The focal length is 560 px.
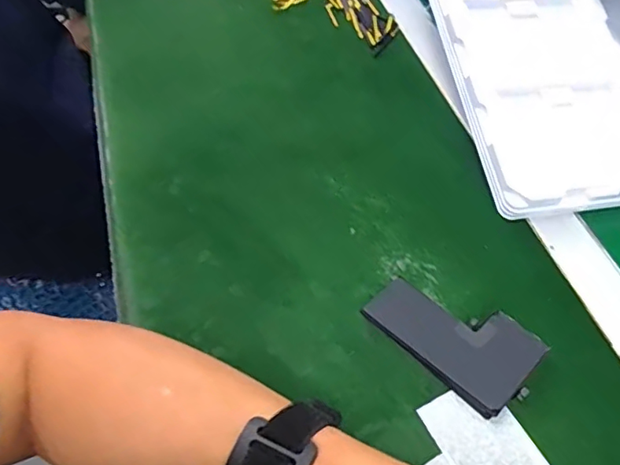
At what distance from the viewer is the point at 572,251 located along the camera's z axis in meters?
0.401

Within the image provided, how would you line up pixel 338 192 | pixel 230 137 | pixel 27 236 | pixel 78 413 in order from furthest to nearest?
pixel 27 236 > pixel 230 137 > pixel 338 192 > pixel 78 413

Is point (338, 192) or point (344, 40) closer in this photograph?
point (338, 192)

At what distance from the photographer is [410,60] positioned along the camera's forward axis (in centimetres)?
56.4

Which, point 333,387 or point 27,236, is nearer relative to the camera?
point 333,387

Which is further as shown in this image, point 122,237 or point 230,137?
point 230,137

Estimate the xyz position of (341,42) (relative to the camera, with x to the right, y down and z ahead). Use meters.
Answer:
(0.034, -0.189, 0.578)

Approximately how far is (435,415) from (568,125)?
0.267 meters

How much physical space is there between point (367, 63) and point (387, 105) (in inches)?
2.69

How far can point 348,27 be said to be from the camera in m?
0.598

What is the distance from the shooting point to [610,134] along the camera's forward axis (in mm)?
434

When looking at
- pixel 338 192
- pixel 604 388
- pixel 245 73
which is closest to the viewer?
pixel 604 388

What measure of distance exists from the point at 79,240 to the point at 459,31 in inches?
20.29

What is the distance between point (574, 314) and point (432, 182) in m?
0.157

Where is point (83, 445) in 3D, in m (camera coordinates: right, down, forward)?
(-0.105, 0.101, 0.271)

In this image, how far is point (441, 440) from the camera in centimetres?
31.1

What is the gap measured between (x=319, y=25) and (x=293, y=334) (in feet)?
1.204

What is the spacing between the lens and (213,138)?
49.7 centimetres

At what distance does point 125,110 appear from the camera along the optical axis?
53.0cm

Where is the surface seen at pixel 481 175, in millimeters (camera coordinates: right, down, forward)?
(142, -48, 453)

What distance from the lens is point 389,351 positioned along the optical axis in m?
0.348

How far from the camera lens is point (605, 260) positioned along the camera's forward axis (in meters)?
0.399

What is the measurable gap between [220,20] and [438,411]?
0.502 meters
